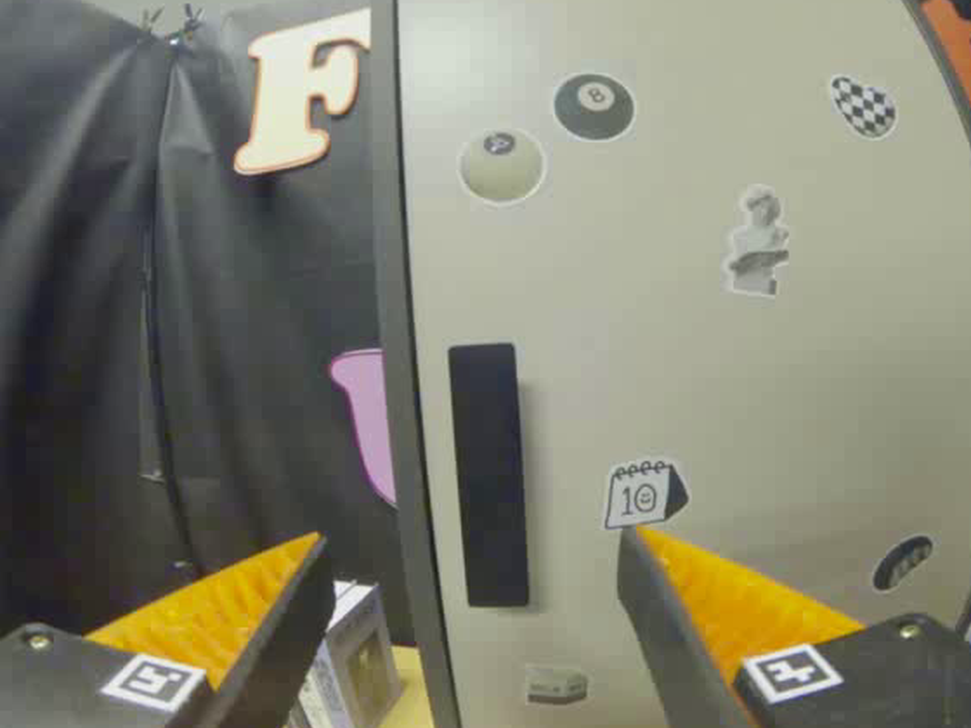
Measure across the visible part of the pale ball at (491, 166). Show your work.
Real size ≈ 4.6 cm
Opposite edges: (460, 166), (545, 166)
Size in the image = 545 − 460 = 85 px
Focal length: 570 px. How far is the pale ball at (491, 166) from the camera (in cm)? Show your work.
Distance from the camera = focal length × real size ÷ size in the image = 570 × 4.6 ÷ 85 = 30.8 cm
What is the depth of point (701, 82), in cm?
28.0
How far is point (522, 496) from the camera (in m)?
0.267
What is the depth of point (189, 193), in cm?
95.1
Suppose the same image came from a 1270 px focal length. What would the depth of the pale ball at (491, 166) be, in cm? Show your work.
Distance from the camera = focal length × real size ÷ size in the image = 1270 × 4.6 ÷ 85 = 68.7 cm
